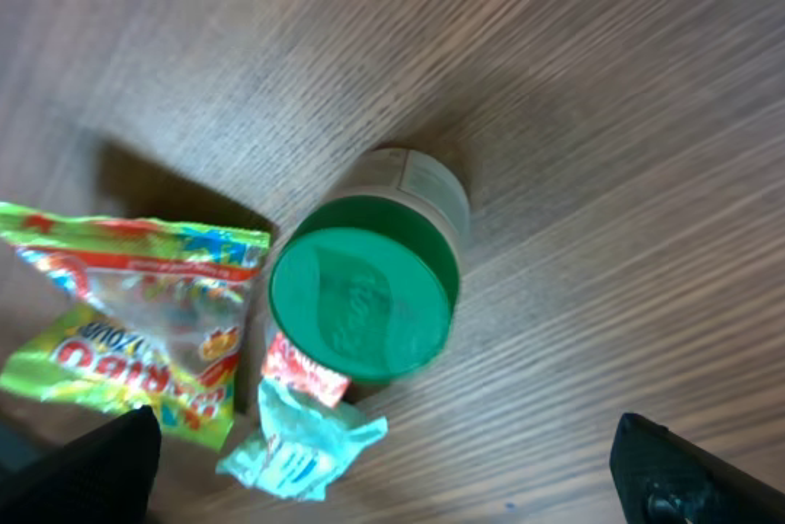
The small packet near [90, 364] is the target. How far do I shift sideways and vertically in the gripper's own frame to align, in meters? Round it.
0.18 meters to the left / 0.10 meters down
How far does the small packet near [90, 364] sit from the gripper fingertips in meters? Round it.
0.26 meters
